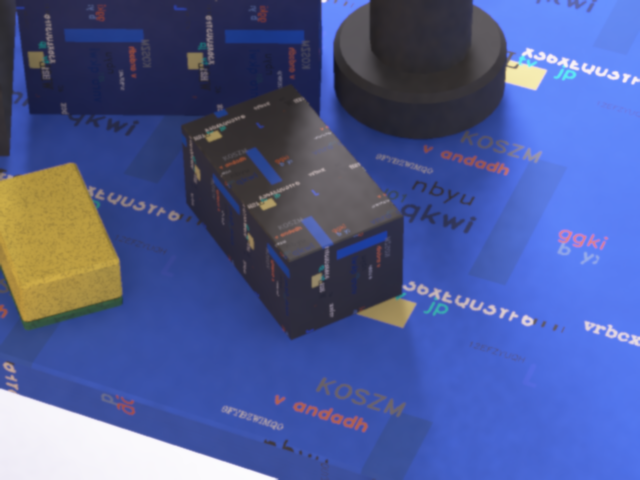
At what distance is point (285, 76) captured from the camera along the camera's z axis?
1.413 m

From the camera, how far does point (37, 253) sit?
1306 millimetres

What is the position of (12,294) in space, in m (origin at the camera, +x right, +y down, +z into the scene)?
(-0.167, 0.030, 1.325)

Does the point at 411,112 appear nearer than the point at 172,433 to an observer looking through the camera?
No

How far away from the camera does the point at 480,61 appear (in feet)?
4.643

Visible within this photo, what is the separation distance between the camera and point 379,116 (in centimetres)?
141.0

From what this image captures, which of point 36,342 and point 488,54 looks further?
point 488,54

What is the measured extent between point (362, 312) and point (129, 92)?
211 mm

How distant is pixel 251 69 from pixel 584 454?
31.6 centimetres

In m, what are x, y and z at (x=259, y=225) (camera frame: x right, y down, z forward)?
(-0.032, -0.008, 1.284)

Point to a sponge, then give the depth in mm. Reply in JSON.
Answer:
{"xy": [55, 248], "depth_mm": 1308}

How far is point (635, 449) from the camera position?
124.9cm

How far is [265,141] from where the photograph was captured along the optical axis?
1329mm

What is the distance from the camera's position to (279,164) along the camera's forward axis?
1.316 meters

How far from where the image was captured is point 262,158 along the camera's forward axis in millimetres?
1320

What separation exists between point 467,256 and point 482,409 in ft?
0.371

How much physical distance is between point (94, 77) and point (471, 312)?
269 millimetres
